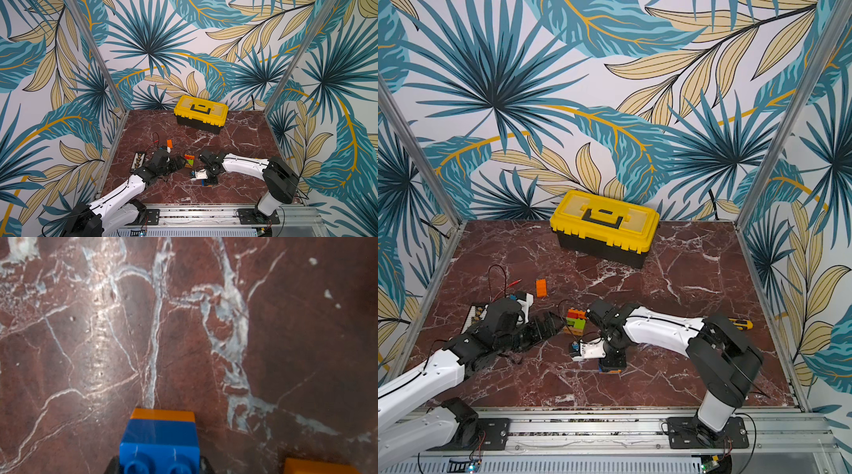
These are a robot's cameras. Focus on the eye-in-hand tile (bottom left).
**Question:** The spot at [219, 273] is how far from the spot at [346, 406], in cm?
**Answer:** The distance is about 8.4 cm.

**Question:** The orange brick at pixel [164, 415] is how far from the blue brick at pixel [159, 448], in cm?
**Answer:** The distance is about 2.3 cm.

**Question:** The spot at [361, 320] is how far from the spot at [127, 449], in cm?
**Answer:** The distance is about 11.4 cm.

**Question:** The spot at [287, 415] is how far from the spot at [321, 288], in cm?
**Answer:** The distance is about 5.7 cm.

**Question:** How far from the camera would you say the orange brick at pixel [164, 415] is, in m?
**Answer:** Roughly 0.106 m from the viewpoint.

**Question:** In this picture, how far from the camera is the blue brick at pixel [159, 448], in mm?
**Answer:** 85 mm.

